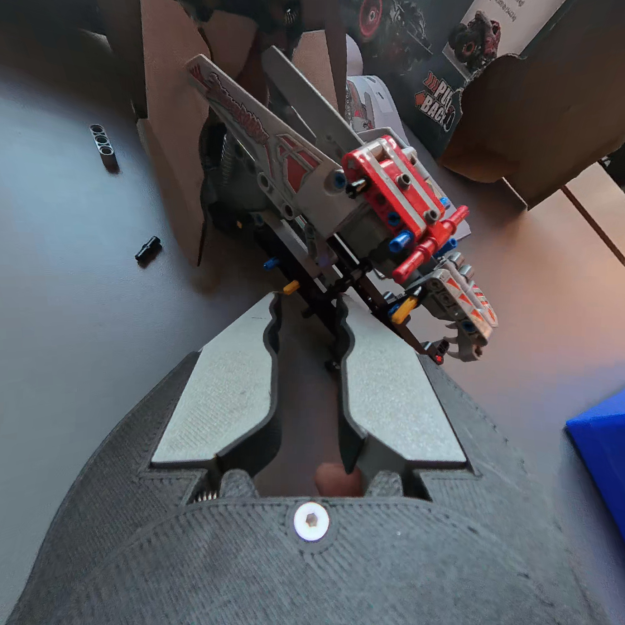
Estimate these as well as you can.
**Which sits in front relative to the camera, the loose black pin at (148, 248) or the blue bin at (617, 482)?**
Pretty sure it's the loose black pin.

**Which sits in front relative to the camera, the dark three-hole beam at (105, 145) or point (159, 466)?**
Pretty sure it's point (159, 466).

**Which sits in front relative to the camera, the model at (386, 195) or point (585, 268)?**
Pretty sure it's the model at (386, 195).

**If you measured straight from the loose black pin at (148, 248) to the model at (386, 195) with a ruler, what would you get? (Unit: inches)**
Close to 4.9 inches.

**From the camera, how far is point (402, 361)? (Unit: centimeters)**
9.1 centimeters or so.

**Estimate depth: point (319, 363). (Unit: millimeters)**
It's 168 millimeters away.

